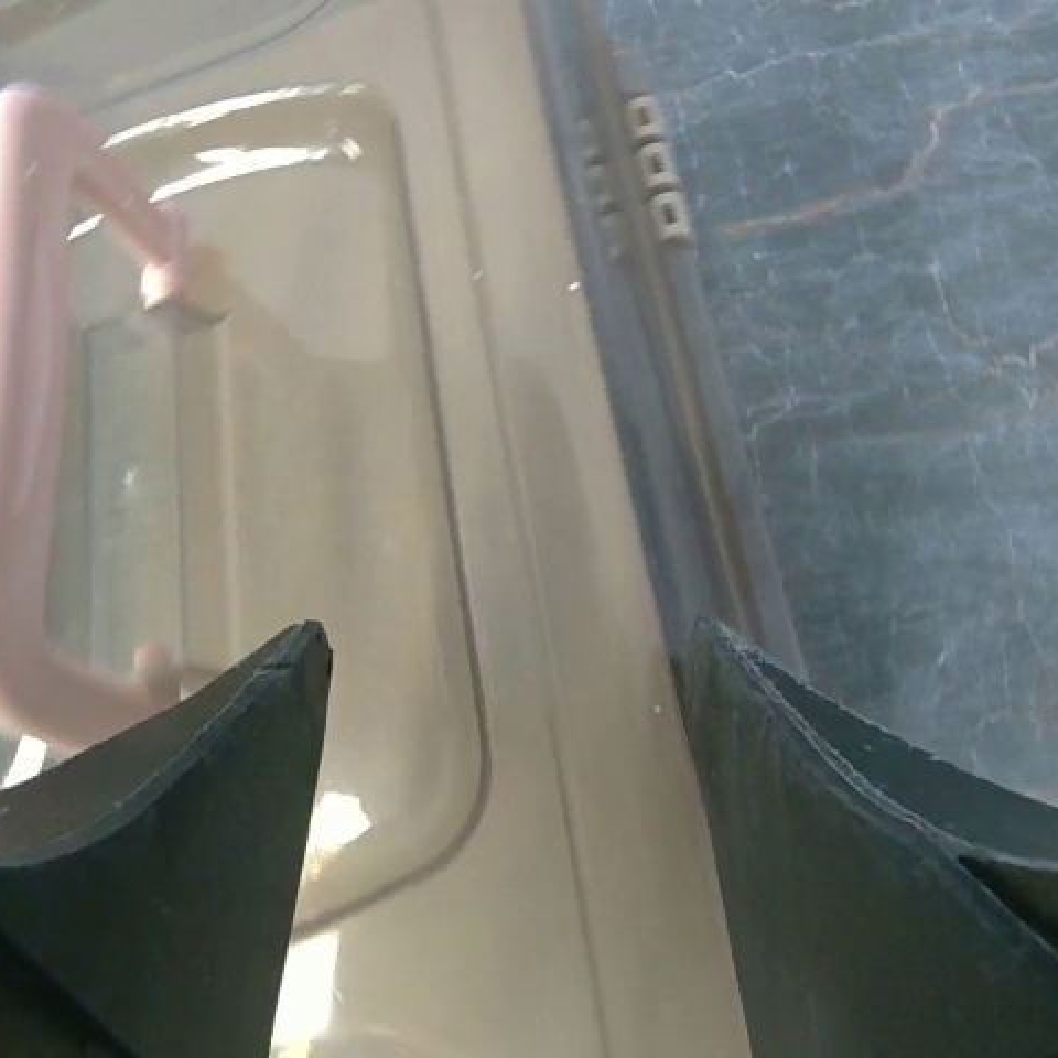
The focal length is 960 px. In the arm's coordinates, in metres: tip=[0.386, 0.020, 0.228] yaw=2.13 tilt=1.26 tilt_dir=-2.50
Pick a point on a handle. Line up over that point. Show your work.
Handle: at (27, 688)
Where the gripper would land: (673, 784)
Error right in the image ≈ -0.065 m
Error up in the image ≈ -0.009 m, after correcting for the viewing angle (in raw pixels, the point is above the landing spot)
Image right, in the arm's axes = (cos(yaw), sin(yaw)) = (cos(2.13), sin(2.13)) = (-0.531, 0.848)
Image up, in the arm's axes = (-sin(yaw), cos(yaw)) = (-0.848, -0.531)
Move = error right × image right + error up × image up = -0.065 × (-0.531, 0.848) + (-0.009) × (-0.848, -0.531) = (0.042, -0.050) m
Goal = tip + move = (0.386, 0.020) + (0.042, -0.050) = (0.428, -0.030) m
Distance to move = √(0.042² + (-0.050)²) = 0.065 m
Already lined up (within 0.02 m)? 0.065 ≥ 0.02, so no
